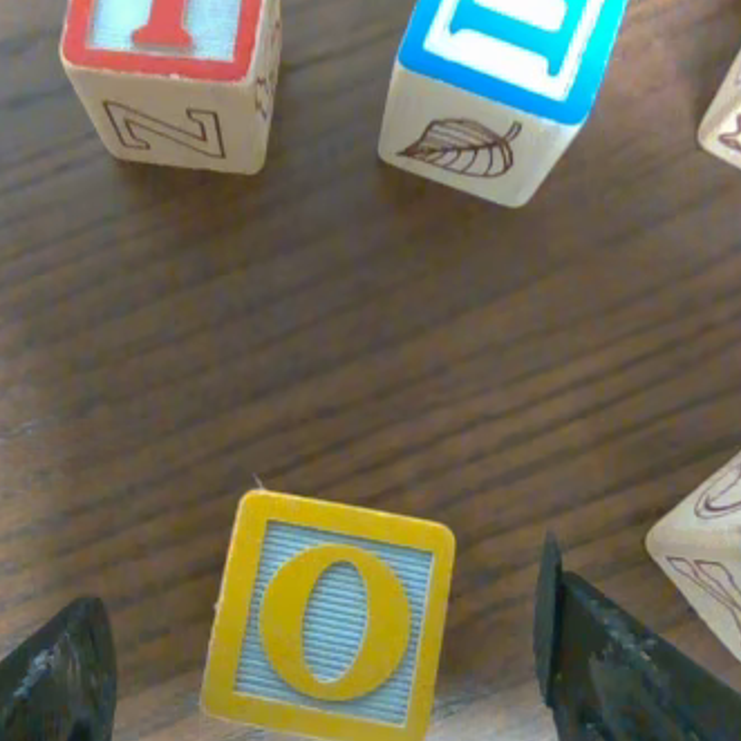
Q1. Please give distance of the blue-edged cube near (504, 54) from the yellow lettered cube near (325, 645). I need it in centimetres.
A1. Roughly 8.9 cm

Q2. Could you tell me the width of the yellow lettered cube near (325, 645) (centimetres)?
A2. Roughly 2.9 cm

